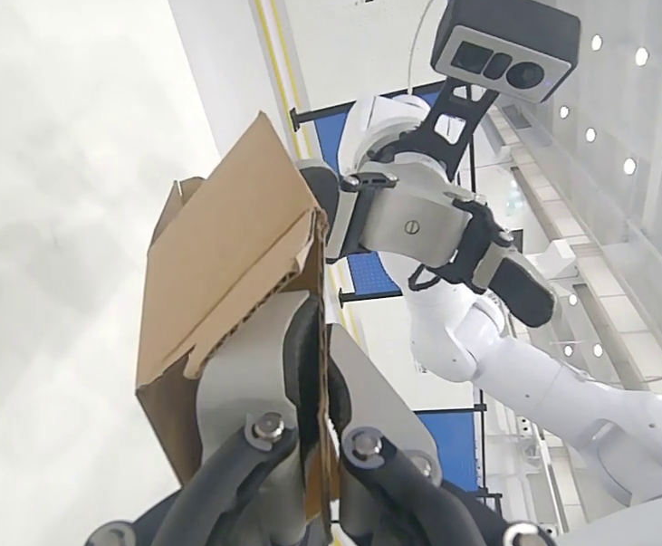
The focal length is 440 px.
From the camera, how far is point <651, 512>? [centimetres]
Close to 37.1 centimetres.

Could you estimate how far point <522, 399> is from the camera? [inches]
Maybe 20.9 inches.

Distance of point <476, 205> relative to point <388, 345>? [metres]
3.797 metres

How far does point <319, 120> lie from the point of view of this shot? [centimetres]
I'd estimate 315.6 centimetres.

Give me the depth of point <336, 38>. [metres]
Roughly 2.846 metres.

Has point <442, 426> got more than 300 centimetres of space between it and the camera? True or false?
True

